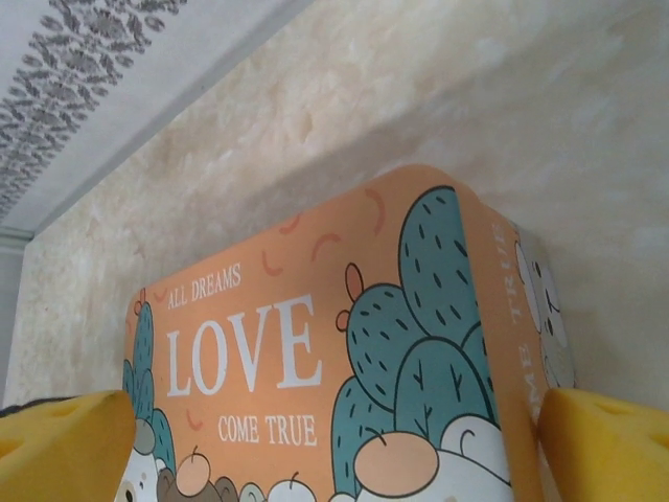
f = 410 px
Which has the larger distance to the camera, the patterned wall near <84, 63> or the surface at <295, 473>?
Answer: The patterned wall near <84, 63>.
What's the distance to the surface at <5, 197> from the camera position, in meters? Roughly is fine.
Answer: 0.63 m.
In this picture, how far from the camera is the surface at <226, 439>, in meters? Roughly is fine.
Answer: 0.13 m.
Between the patterned wall near <84, 63> and the surface at <142, 70>, what's the distance, in meters? Roughly is fine.
Answer: 0.05 m.
